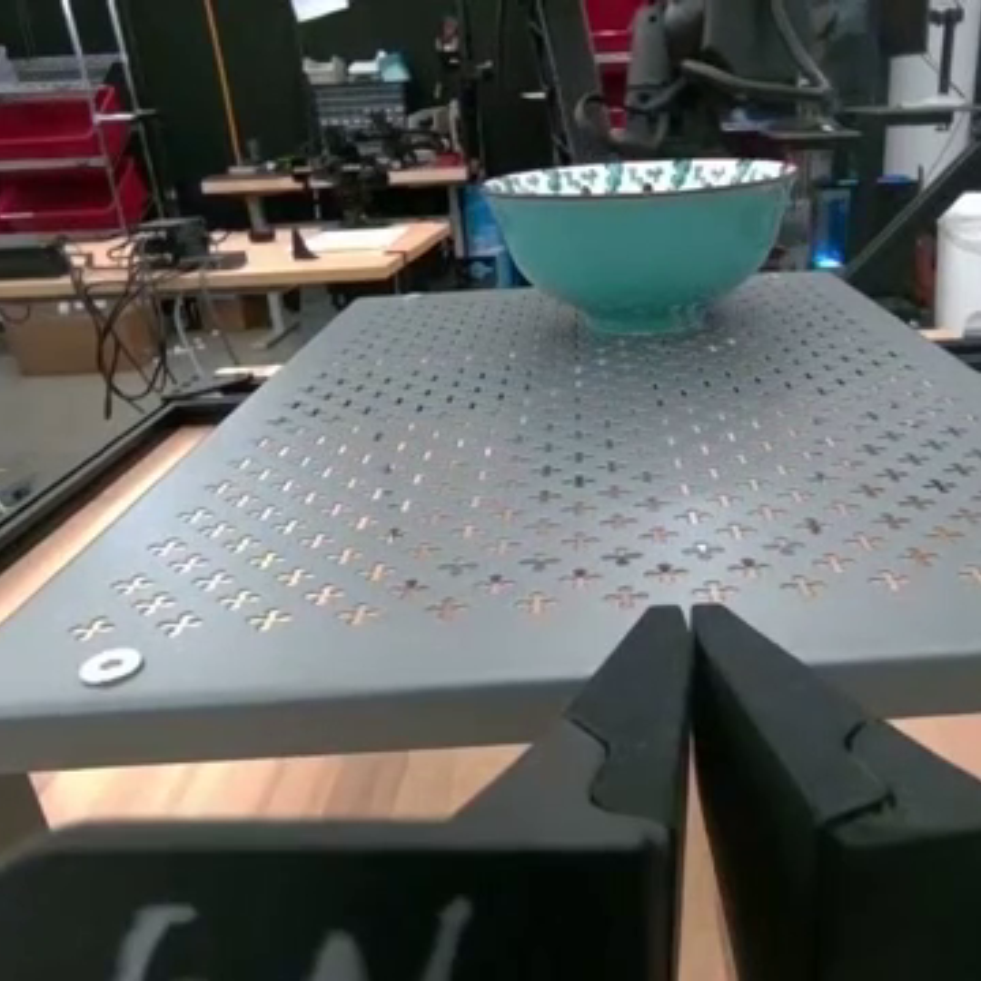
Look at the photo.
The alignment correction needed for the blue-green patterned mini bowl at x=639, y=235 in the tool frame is 0.2 cm to the left and 3.7 cm up.
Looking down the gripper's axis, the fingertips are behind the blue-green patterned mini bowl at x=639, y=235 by 22.5 cm.
